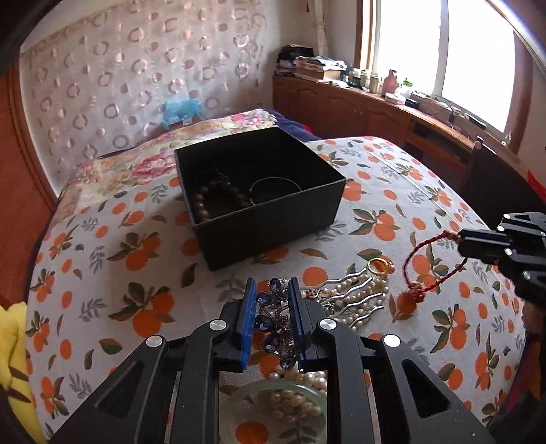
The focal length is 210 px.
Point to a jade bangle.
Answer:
(273, 385)

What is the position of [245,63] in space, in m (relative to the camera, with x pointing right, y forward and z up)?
(-0.255, 1.501, 1.600)

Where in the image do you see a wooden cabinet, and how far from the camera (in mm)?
[358,106], 1178 mm

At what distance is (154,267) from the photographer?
0.553 feet

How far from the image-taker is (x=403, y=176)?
28.3 centimetres

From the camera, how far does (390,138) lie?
1.095m

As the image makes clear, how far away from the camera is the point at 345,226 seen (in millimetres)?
208

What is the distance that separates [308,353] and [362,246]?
0.147 metres

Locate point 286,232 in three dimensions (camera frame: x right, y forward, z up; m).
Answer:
(0.011, 0.177, 0.000)

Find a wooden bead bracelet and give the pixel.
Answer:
(200, 203)

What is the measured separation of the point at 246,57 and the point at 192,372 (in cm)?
220.9

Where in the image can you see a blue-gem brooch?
(273,324)

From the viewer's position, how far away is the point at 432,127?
0.816 metres

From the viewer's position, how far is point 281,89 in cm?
175.2

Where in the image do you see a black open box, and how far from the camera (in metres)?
(317,195), 0.161 metres

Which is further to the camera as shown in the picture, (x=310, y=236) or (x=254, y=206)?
(x=310, y=236)

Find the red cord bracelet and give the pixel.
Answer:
[423, 270]

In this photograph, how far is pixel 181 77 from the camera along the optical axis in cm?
136.0

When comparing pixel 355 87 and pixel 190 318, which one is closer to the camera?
pixel 190 318

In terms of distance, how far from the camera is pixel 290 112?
1.819 m

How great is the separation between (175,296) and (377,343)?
14.7cm

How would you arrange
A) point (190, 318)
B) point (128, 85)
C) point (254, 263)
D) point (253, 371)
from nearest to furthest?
point (253, 371)
point (190, 318)
point (254, 263)
point (128, 85)

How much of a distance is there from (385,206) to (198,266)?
0.726 feet
